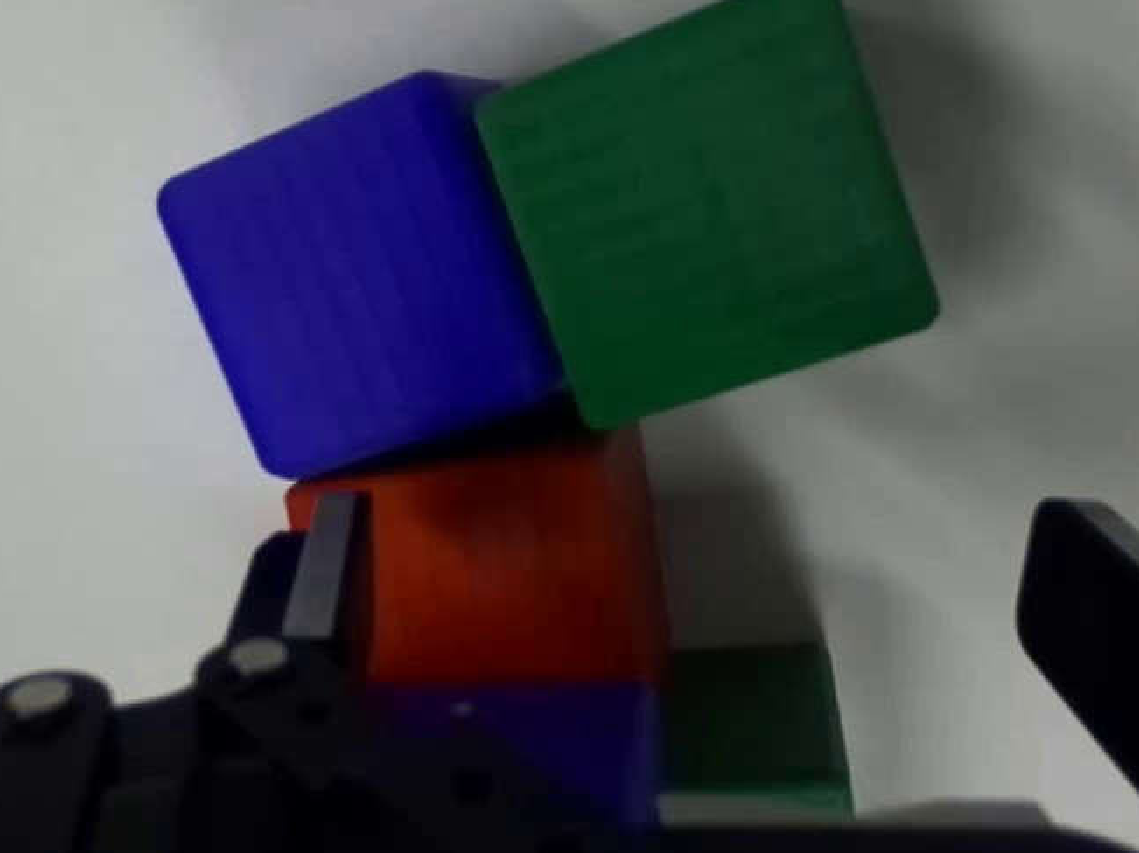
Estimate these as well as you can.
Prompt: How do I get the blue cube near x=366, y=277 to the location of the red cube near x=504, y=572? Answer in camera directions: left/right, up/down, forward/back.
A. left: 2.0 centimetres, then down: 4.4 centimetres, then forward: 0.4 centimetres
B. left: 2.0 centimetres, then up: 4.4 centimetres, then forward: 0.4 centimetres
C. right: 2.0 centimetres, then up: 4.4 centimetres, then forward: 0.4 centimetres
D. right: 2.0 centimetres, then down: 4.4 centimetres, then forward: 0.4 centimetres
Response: D.

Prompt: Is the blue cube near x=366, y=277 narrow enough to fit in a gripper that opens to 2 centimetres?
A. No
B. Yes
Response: A.

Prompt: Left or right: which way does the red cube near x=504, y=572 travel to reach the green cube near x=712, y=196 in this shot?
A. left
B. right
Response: B.

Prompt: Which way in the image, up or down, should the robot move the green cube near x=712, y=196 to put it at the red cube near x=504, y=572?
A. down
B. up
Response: A.

